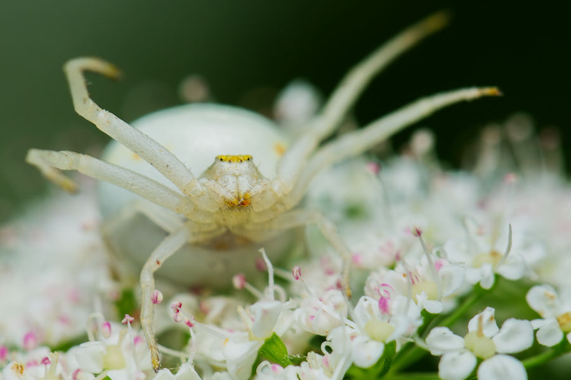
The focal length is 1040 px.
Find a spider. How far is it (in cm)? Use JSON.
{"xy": [238, 174], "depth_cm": 4.4}
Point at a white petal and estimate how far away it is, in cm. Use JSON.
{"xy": [514, 336], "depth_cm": 4.0}
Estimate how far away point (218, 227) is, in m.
0.046
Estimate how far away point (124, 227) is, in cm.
4.8
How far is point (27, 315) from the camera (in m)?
0.050
